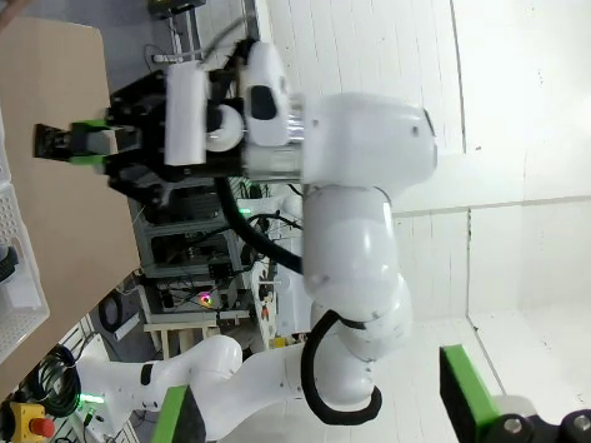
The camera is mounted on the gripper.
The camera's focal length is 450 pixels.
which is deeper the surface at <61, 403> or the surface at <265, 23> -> the surface at <265, 23>
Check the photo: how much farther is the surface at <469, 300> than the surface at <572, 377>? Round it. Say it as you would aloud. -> one hundred eleven centimetres
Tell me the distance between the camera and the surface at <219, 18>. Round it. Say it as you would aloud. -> three hundred sixty-four centimetres
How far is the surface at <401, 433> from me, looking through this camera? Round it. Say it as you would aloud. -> two hundred eighty-two centimetres
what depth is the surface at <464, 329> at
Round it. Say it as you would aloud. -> three hundred eighty-three centimetres
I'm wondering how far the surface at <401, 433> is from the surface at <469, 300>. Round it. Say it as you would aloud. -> one hundred fifty-eight centimetres
